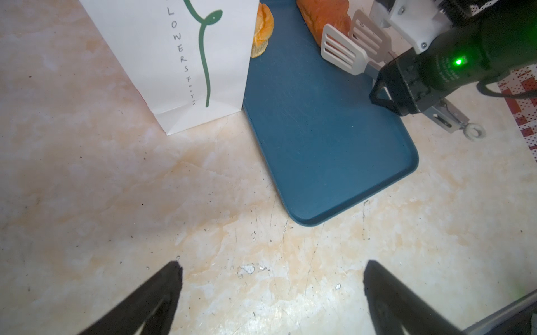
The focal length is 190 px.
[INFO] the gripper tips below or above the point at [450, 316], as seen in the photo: above
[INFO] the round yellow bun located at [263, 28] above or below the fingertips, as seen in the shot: above
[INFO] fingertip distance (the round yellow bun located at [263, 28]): 12.1 in
